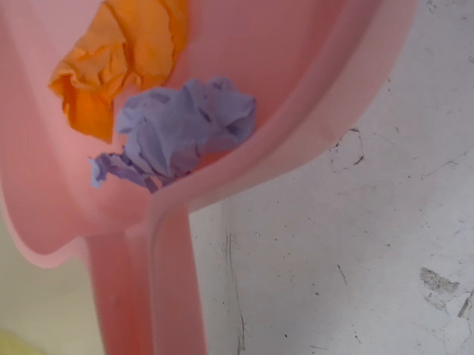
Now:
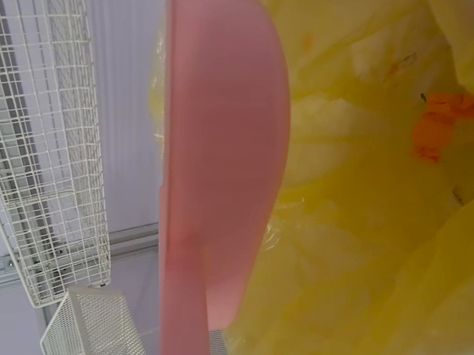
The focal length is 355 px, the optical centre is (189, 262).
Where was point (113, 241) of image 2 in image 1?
out of view
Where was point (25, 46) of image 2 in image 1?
out of view
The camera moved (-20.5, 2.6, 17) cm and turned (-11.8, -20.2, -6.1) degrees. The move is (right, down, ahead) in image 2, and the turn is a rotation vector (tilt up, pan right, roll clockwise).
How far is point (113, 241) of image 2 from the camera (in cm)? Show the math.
Match in image 1: out of view, so can't triangulate
Depth by eye ≈ 58.5 cm
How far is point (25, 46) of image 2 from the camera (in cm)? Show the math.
Match in image 1: out of view, so can't triangulate
Depth by eye ≈ 34.6 cm
